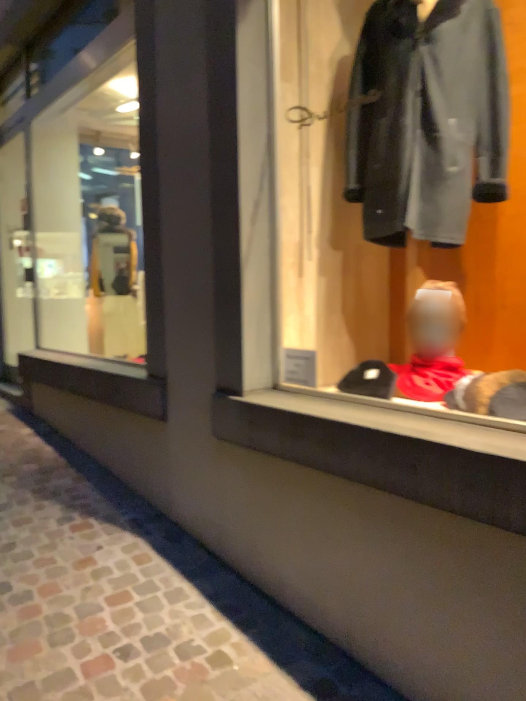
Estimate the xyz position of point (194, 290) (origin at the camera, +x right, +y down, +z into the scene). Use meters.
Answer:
(-0.28, -0.22, 2.42)

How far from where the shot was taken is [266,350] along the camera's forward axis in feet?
7.40

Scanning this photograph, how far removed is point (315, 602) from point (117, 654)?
0.65 meters

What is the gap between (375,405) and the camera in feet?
6.00

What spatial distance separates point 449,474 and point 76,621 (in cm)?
136

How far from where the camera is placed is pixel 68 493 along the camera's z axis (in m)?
2.97

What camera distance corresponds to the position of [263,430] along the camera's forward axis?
2.09 m

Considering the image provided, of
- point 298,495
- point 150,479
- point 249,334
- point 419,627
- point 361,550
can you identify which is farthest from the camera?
point 150,479

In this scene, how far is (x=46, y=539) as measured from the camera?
251 cm

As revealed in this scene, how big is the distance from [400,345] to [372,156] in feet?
2.57

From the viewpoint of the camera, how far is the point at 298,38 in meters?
2.30

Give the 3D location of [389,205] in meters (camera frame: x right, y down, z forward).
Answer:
(0.47, -0.50, 2.15)

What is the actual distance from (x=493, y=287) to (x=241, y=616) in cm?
157

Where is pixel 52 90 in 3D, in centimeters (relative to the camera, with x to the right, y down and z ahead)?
(-139, -168, 390)

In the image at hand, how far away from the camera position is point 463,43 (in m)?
2.12

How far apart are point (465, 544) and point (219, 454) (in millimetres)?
1119

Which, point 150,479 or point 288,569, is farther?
point 150,479

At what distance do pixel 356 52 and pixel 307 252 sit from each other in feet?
2.57

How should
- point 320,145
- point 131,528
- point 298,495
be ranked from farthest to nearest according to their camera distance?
point 131,528
point 320,145
point 298,495

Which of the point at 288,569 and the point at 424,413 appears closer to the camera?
the point at 424,413

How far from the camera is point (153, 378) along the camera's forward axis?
2.75m

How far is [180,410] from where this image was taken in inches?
101

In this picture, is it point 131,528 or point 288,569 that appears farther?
point 131,528
